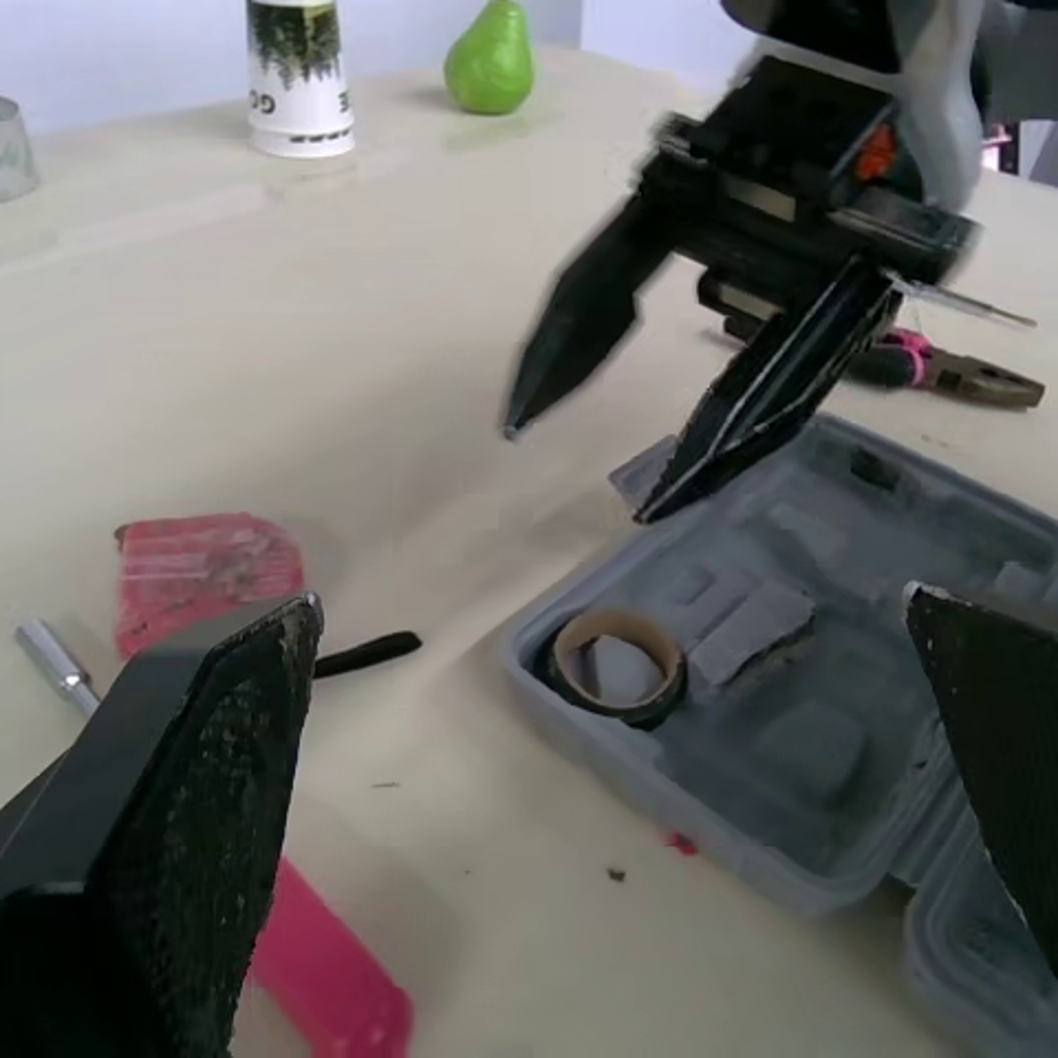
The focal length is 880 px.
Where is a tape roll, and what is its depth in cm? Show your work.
Pixel: (624, 627)
Edges: (552, 641), (684, 685)
Span in the image = sqrt((684 - 552)**2 + (685 - 641)**2) = 139 px
Physical span ~ 3.9 cm
Depth = focal length * physical span / span in the image = 880 * 3.9 / 139 = 24.7 cm
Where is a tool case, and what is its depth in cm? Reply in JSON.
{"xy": [801, 765], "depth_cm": 22.6}
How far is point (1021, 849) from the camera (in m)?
0.081
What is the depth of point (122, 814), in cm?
5.8
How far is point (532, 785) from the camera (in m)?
0.227
